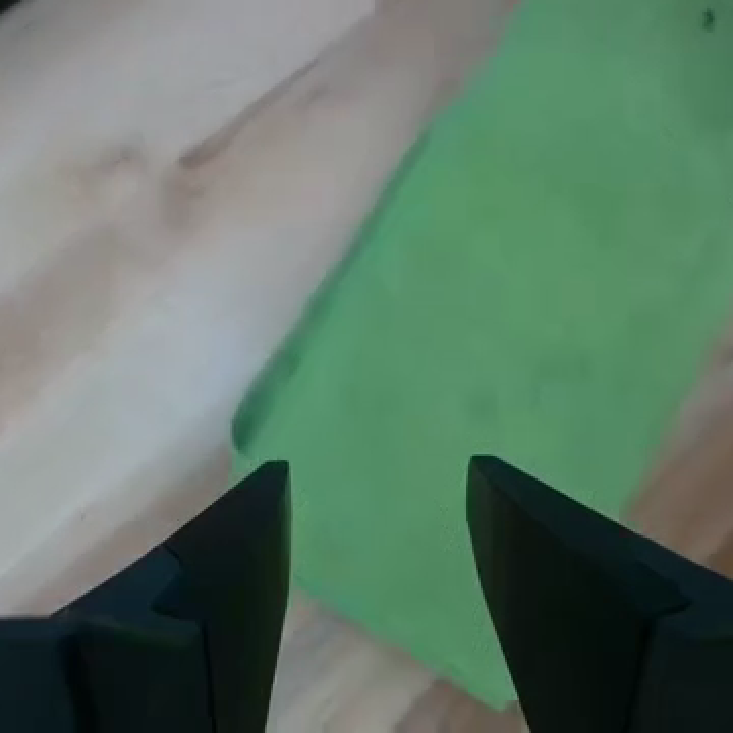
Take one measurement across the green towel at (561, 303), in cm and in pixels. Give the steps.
Physical span ≈ 15.1 cm
Endpoints: (386, 200), (693, 381)
Span in the image = sqrt((693 - 386)^2 + (381 - 200)^2) = 356 px
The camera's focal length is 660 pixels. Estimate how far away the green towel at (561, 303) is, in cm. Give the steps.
Distance from the camera = focal length * physical span / span in the image = 660 * 15.1 / 356 = 28.0 cm
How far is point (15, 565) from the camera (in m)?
0.249
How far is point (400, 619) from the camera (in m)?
0.257
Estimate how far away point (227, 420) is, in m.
0.262
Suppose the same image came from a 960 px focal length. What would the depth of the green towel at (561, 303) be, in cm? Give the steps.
Distance from the camera = focal length * physical span / span in the image = 960 * 15.1 / 356 = 40.7 cm
